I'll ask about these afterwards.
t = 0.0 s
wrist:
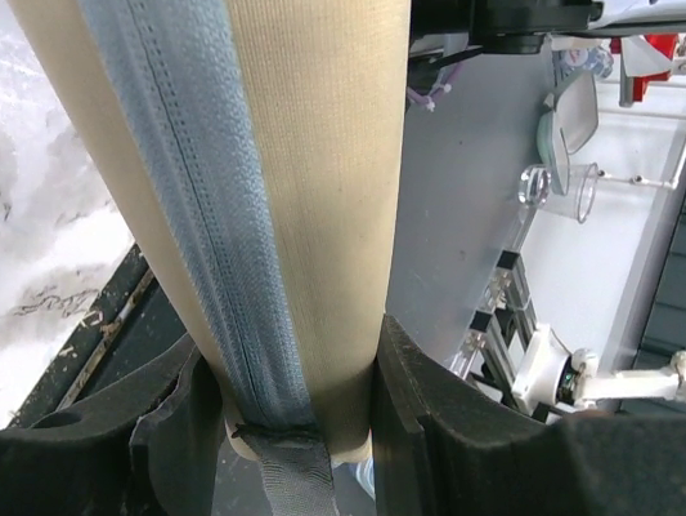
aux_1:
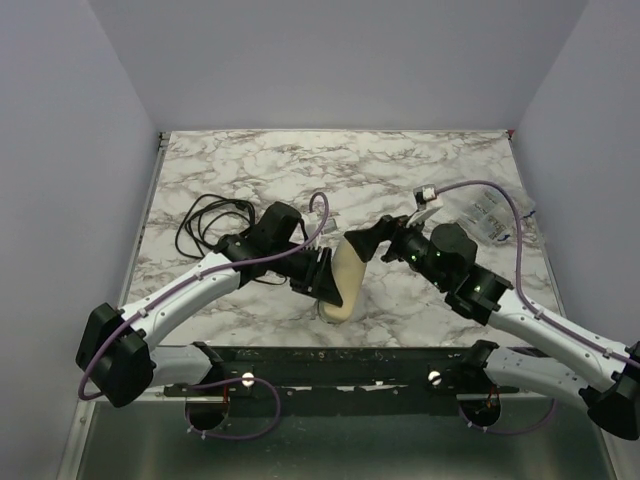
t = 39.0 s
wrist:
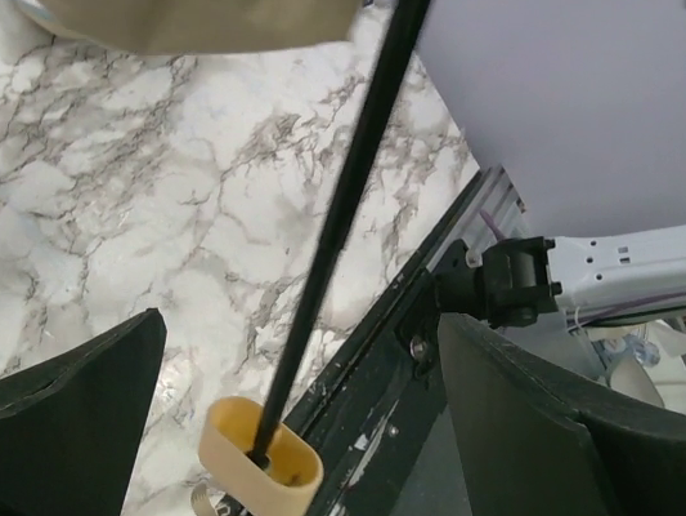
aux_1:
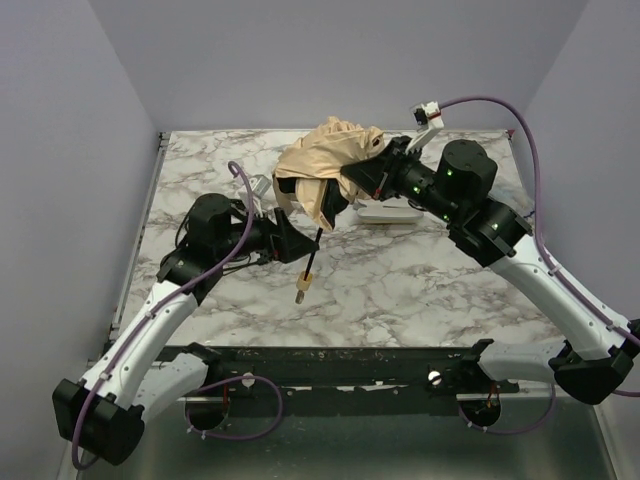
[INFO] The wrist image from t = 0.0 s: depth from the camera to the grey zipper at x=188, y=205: 66 millimetres.
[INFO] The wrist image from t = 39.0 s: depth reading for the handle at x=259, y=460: 192 millimetres.
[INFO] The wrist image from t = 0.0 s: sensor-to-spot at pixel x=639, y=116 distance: 2513 millimetres.
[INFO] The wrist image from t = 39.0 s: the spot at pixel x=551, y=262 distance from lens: 508 millimetres.
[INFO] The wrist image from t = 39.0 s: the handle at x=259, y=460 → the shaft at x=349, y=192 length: 118 millimetres.
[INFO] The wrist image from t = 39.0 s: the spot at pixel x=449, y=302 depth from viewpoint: 593 millimetres.
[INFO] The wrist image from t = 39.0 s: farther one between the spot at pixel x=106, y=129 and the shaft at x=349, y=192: The spot at pixel x=106, y=129.
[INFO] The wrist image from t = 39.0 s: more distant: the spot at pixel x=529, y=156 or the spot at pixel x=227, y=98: The spot at pixel x=529, y=156.
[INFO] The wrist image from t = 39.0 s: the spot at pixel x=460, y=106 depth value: 786 millimetres.
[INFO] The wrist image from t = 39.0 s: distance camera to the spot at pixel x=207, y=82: 459 millimetres.
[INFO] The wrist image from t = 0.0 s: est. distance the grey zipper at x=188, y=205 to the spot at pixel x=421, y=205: 493 millimetres.
